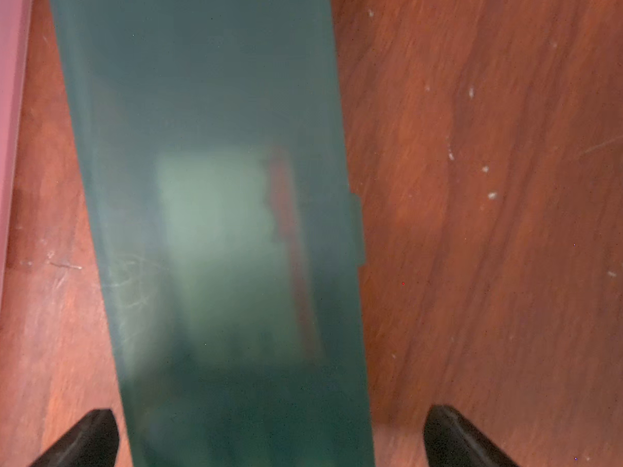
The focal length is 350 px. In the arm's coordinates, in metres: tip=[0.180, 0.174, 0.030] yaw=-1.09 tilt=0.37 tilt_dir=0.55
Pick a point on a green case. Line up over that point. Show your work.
Green case: pixel (195, 29)
Going straight down, the gripper lands at: (280, 384)
Error right in the picture ≈ -0.023 m
Error up in the picture ≈ 0.101 m
Picture right, in the arm's axes = (cos(yaw), sin(yaw)) = (cos(-1.09), sin(-1.09)) = (0.462, -0.887)
Picture up, in the arm's axes = (-sin(yaw), cos(yaw)) = (0.887, 0.462)
Move = error right · picture right + error up · picture up = -0.023 · (0.462, -0.887) + 0.101 · (0.887, 0.462) = (0.079, 0.067) m
Target = tip + move = (0.180, 0.174) + (0.079, 0.067) = (0.259, 0.241) m
Length of the move = √(0.079² + 0.067²) = 0.104 m
Already lined up (within 0.02 m)? 0.104 ≥ 0.02, so no
